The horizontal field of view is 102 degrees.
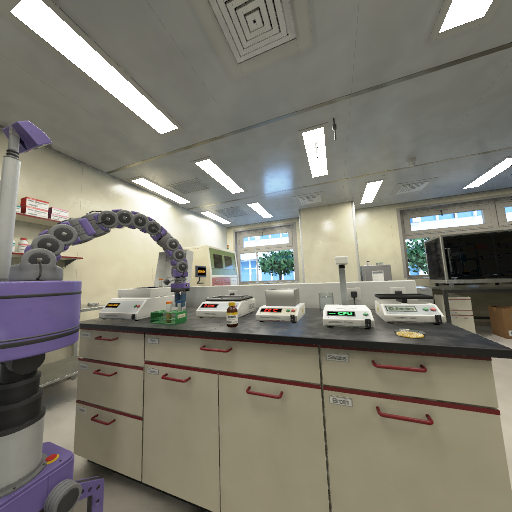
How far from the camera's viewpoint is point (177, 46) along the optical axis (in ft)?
4.70

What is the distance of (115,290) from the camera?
3.02 metres

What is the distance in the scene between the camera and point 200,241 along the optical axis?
5.04 metres

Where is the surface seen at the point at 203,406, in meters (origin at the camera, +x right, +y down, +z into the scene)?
(-0.240, 0.688, 0.948)

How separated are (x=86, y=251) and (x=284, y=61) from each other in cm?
302.5

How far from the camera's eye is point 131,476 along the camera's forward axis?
41.66 inches

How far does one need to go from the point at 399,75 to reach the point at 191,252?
2.26m

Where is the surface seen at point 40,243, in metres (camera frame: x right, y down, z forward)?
(-0.877, -0.051, 0.844)

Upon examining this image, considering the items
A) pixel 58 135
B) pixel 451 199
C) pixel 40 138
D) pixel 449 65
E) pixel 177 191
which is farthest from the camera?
pixel 451 199

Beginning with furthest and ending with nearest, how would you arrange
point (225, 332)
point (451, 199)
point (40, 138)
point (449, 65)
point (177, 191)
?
point (451, 199) > point (177, 191) > point (449, 65) > point (40, 138) > point (225, 332)

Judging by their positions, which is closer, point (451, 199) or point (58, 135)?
point (58, 135)

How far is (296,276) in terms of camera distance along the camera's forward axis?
5.59 meters

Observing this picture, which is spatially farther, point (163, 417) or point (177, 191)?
point (177, 191)

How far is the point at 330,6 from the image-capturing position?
4.105 ft

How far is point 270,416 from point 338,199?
4.36m

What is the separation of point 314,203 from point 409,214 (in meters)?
2.27

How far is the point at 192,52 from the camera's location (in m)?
1.47

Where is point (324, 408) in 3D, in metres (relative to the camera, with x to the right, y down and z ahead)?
(0.273, 0.608, 0.827)

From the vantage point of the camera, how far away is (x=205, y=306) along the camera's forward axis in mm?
1283

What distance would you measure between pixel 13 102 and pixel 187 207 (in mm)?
2805

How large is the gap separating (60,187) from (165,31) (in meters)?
2.20

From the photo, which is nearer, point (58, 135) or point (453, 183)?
point (58, 135)

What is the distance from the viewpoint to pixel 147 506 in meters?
1.01
